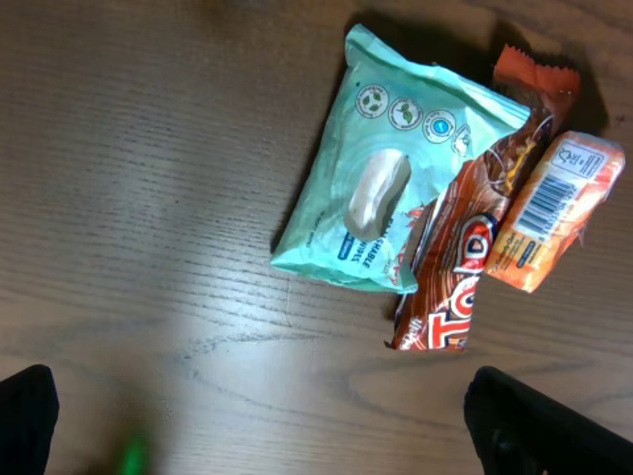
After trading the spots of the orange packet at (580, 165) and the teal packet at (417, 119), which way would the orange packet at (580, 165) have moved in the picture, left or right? left
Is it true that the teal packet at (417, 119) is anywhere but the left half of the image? yes
